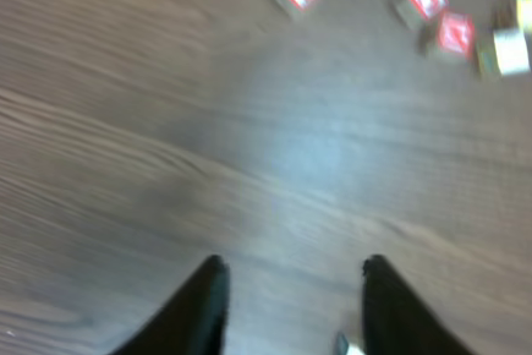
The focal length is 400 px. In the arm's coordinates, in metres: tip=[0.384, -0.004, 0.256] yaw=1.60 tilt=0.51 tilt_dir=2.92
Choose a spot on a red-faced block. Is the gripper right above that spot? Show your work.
Red-faced block: pixel (420, 1)
Spot straight below the gripper: (247, 185)
Error right in the image ~ 0.147 m
Error up in the image ~ 0.163 m
Image right, in the arm's axes = (cos(yaw), sin(yaw)) = (cos(1.60), sin(1.60)) = (-0.029, 1.000)
Image up, in the arm's axes = (-sin(yaw), cos(yaw)) = (-1.000, -0.029)
Move = error right * image right + error up * image up = 0.147 * (-0.029, 1.000) + 0.163 * (-1.000, -0.029) = (-0.167, 0.142) m
Target = tip + move = (0.384, -0.004) + (-0.167, 0.142) = (0.217, 0.138) m
Length of the move = sqrt((-0.167)**2 + 0.142**2) = 0.219 m
Lined up (within 0.02 m)? 0.219 >= 0.02, so no
